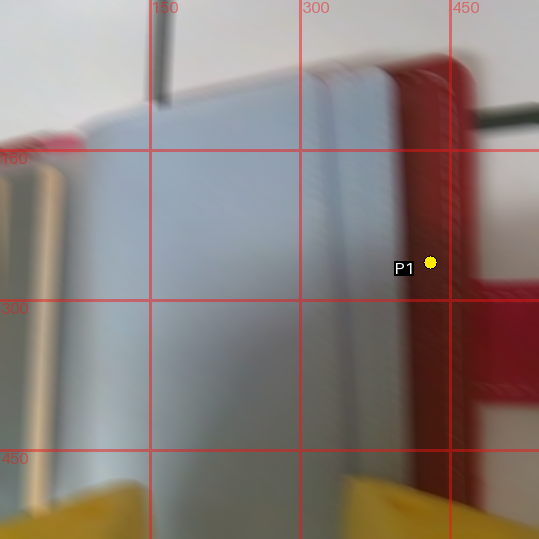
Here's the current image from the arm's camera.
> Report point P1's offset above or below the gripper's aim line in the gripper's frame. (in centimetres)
Up by 4.0 cm
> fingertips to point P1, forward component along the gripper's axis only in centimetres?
2.0 cm
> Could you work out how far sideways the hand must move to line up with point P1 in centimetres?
Right by 3.3 cm
